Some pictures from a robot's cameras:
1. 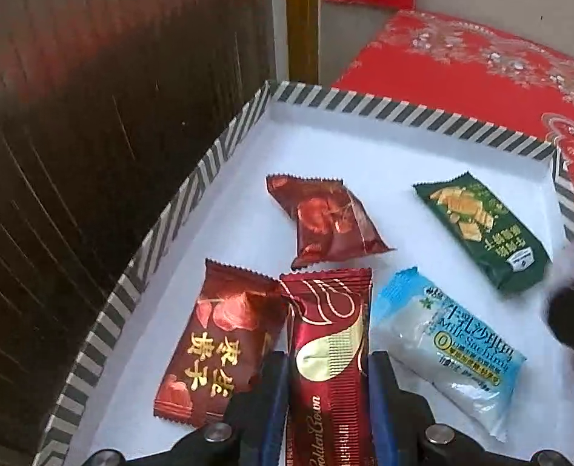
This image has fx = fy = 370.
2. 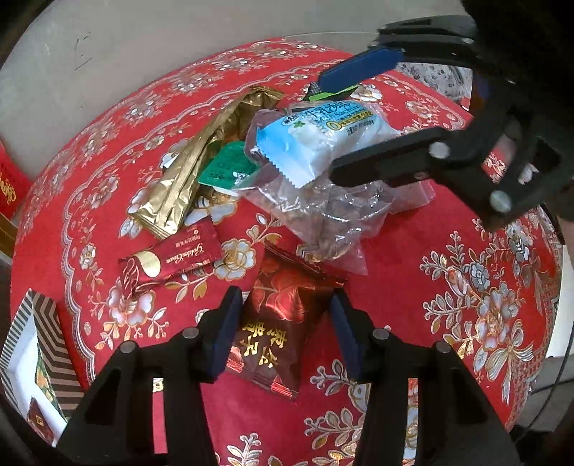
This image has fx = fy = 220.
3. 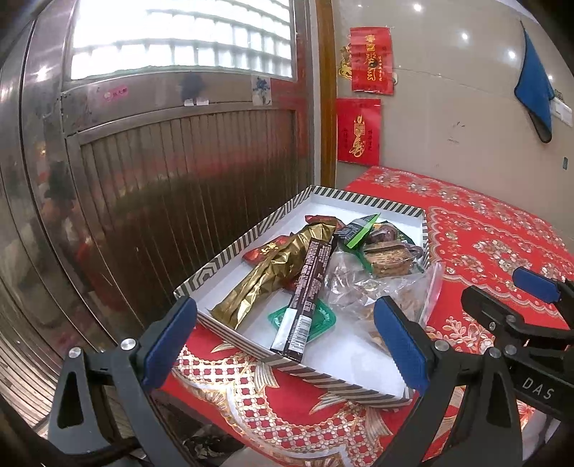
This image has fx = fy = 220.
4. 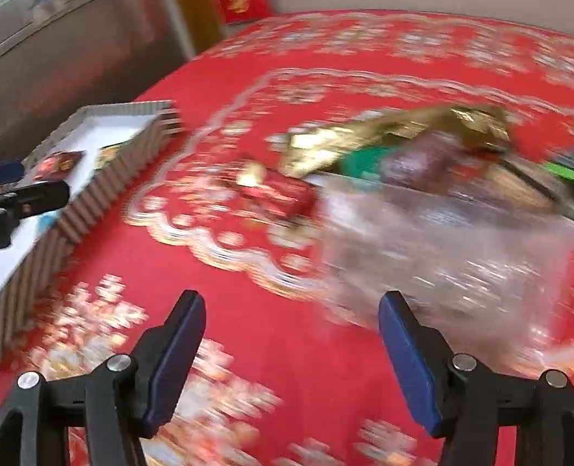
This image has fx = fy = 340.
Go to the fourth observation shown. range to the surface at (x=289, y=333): 17.6cm
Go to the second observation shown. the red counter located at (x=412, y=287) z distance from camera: 12.6cm
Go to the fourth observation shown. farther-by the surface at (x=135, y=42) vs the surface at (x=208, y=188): 34.8cm
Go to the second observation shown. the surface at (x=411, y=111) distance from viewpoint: 22.9cm
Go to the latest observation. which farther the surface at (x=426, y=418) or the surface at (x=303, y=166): the surface at (x=303, y=166)
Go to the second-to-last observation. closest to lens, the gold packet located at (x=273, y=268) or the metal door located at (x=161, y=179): the gold packet
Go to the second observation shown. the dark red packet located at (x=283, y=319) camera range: 10.0cm
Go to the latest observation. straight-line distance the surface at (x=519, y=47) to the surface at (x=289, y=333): 48.2cm
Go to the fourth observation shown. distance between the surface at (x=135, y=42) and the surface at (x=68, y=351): 69.5cm
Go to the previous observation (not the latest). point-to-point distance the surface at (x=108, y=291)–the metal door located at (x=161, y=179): 22.6cm
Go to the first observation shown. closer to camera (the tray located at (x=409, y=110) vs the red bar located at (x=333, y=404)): the red bar
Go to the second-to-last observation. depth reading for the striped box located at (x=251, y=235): 28.6cm
